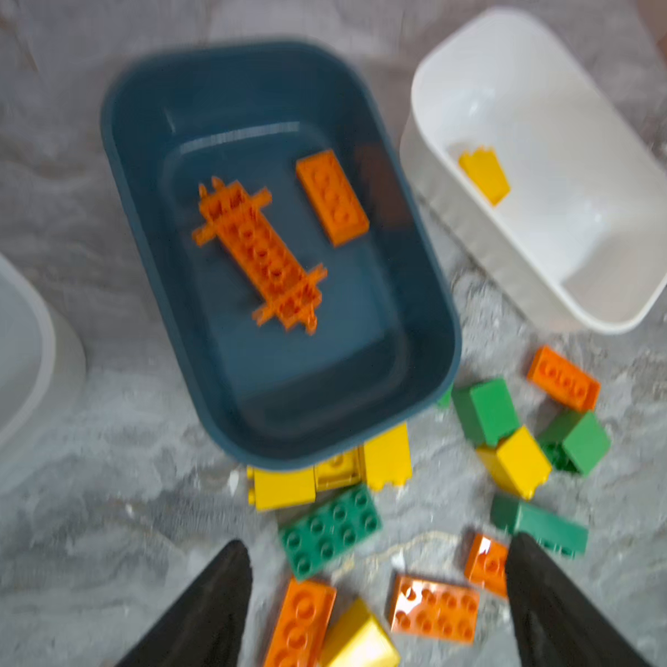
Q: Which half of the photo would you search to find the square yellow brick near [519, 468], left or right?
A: Right
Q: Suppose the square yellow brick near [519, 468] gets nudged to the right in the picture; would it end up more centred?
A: No
